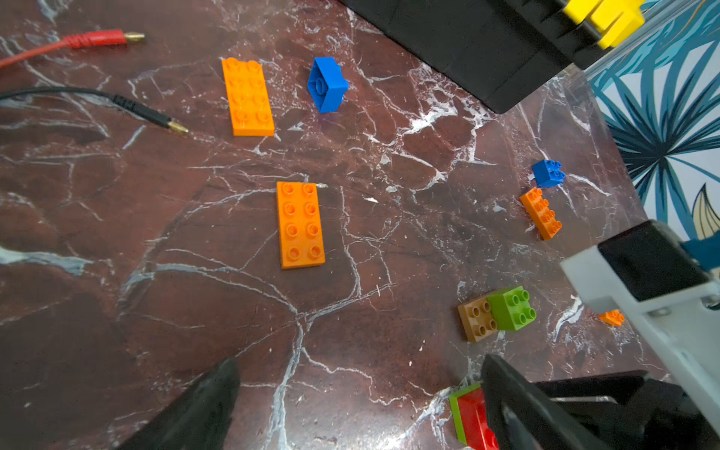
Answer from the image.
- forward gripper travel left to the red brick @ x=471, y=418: 0.048 metres
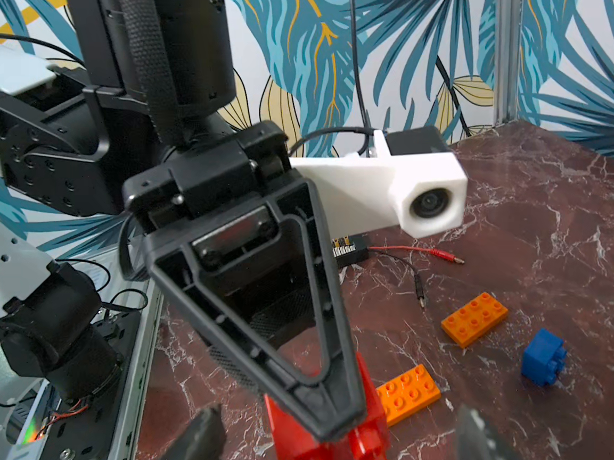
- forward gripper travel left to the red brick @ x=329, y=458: 0.009 metres
